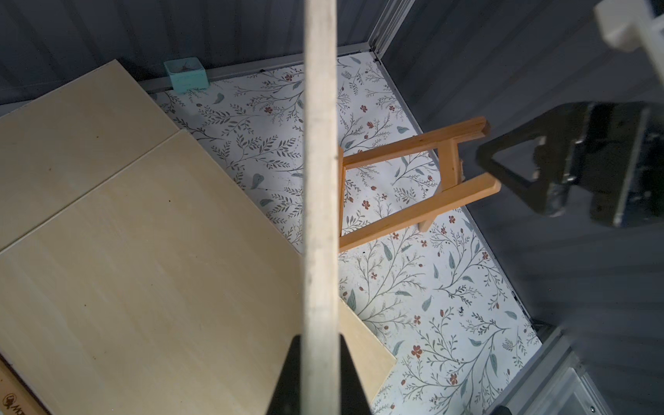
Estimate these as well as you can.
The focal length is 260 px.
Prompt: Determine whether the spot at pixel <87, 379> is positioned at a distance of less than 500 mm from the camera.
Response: yep

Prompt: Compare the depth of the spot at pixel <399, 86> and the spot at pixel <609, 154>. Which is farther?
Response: spot at pixel <399, 86>

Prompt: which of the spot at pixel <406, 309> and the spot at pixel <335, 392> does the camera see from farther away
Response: spot at pixel <406, 309>

